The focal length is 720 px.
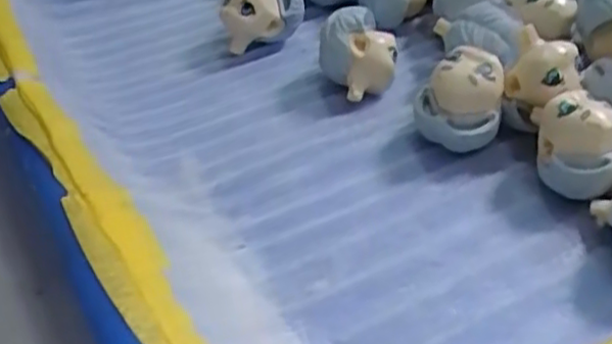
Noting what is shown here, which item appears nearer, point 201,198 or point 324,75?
point 201,198

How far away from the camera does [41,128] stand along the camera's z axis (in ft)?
0.576

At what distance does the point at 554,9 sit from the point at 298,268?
115 millimetres

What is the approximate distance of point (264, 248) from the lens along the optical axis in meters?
0.182

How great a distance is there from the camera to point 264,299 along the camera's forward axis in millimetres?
169

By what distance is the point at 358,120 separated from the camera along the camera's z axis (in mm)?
218

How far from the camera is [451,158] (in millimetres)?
208

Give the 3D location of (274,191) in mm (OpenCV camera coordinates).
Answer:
(-9, 5, 196)

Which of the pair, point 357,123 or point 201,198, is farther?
point 357,123

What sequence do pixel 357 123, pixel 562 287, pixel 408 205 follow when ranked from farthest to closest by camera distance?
pixel 357 123, pixel 408 205, pixel 562 287

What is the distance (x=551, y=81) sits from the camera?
195 millimetres

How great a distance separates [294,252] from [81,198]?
0.176 ft

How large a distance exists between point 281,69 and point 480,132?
7.5 centimetres

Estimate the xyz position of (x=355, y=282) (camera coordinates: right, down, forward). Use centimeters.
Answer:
(1.2, 2.7, 17.3)

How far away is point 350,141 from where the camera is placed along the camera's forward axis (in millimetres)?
211

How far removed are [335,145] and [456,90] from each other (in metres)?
0.038

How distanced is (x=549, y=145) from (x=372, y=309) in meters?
0.067

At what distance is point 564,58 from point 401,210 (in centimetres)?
6.2

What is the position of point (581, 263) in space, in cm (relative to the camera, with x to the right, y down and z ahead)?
(6.8, 2.3, 17.8)

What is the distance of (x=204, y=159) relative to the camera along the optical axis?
20.5 centimetres

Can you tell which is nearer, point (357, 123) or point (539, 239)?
point (539, 239)

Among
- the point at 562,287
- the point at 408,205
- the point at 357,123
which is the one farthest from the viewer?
the point at 357,123

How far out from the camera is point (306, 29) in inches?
9.88
